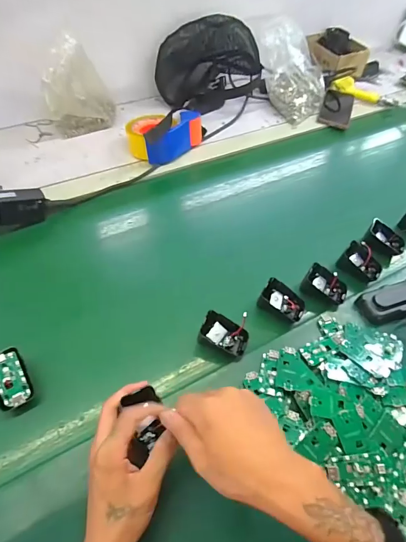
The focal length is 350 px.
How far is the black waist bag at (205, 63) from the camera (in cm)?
82.2
